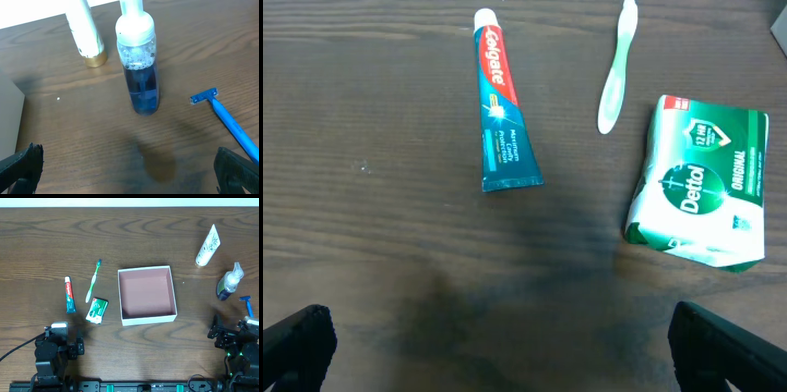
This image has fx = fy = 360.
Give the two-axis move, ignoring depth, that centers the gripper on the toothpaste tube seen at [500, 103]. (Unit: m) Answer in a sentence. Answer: To line the gripper up with the toothpaste tube seen at [500, 103], it should move 0.005 meters to the right and 0.028 meters up.
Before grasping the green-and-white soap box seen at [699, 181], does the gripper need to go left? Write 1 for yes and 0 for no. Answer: 0
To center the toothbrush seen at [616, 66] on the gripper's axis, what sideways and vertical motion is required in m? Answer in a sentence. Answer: Getting the TCP in line with the toothbrush seen at [616, 66] takes 0.083 meters to the right and 0.047 meters up.
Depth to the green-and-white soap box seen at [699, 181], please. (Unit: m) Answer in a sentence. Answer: The picture puts the green-and-white soap box seen at [699, 181] at a depth of 0.166 meters.
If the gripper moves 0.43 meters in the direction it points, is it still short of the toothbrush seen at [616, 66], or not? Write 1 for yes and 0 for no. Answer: 0
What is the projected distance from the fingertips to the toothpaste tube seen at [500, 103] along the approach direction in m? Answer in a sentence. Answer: Projected onto the approach axis, the distance from the fingertips to the toothpaste tube seen at [500, 103] comes to 0.148 meters.
